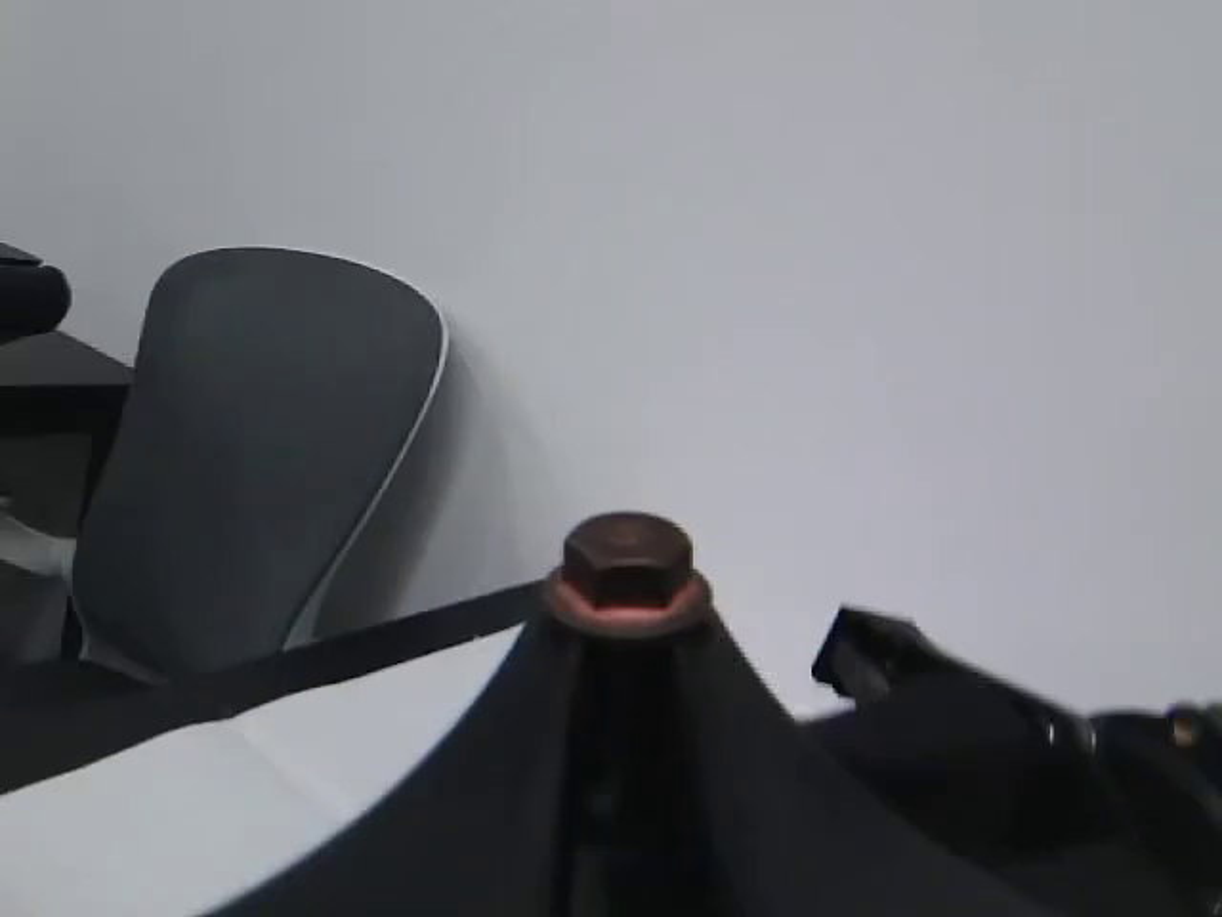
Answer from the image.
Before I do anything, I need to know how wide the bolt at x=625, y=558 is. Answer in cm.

1.5 centimeters.

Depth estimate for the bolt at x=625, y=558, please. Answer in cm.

10.2 centimeters.

